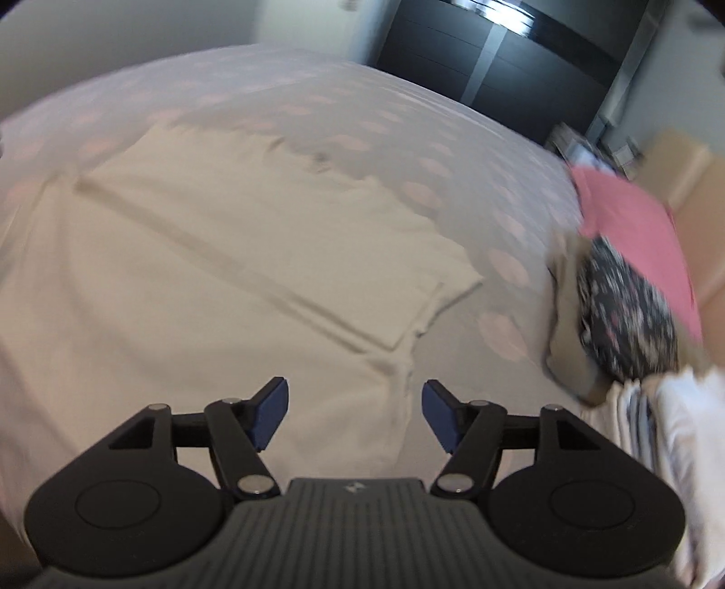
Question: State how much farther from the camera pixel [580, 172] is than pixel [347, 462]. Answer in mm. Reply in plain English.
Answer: By about 731 mm.

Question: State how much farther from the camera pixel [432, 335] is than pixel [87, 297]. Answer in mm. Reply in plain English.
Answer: By about 107 mm.

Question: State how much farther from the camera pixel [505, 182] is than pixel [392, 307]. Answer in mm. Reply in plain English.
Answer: By about 372 mm.

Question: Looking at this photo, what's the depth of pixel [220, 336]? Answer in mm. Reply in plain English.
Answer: Estimated at 265 mm.

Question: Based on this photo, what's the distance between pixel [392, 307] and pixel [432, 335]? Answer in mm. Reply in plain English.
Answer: Looks like 51 mm.

